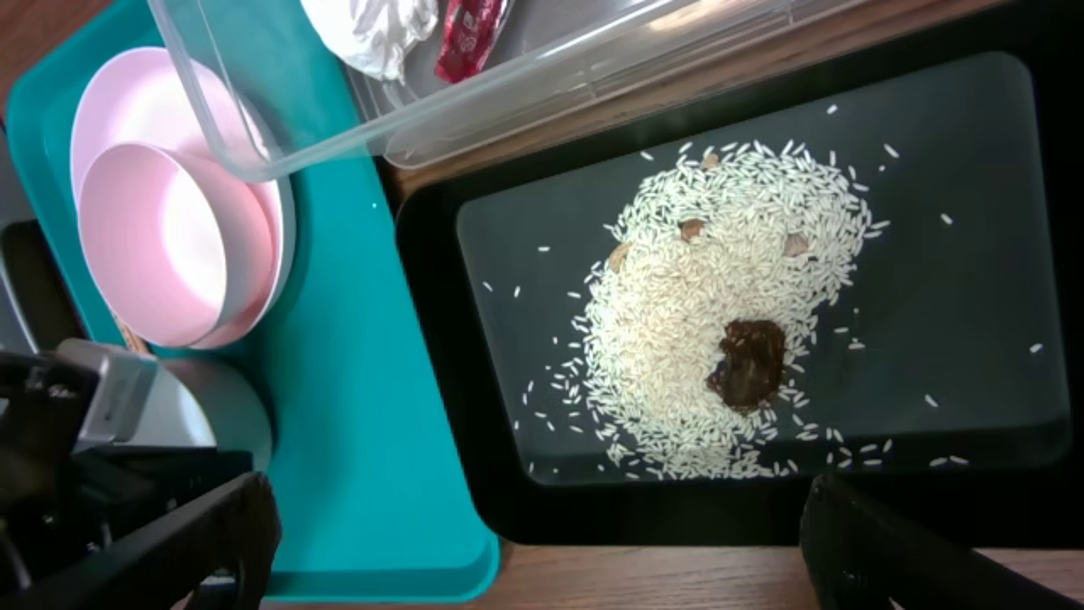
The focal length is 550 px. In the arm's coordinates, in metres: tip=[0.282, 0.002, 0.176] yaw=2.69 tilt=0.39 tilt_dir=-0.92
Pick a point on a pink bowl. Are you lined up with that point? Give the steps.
Pink bowl: at (175, 231)
Where the gripper would land: (672, 286)
Error right in the picture ≈ -0.333 m
Error up in the picture ≈ 0.008 m
Picture right, in the arm's axes = (cos(yaw), sin(yaw)) = (cos(2.69), sin(2.69)) = (-0.900, 0.436)
Picture up, in the arm's axes = (-sin(yaw), cos(yaw)) = (-0.436, -0.900)
Move = error right * picture right + error up * picture up = -0.333 * (-0.900, 0.436) + 0.008 * (-0.436, -0.900) = (0.296, -0.152) m
Goal = tip + move = (0.282, 0.002) + (0.296, -0.152) = (0.578, -0.150) m
Distance to move = sqrt(0.296^2 + (-0.152)^2) = 0.333 m
Lined up (within 0.02 m)? 0.333 >= 0.02, so no
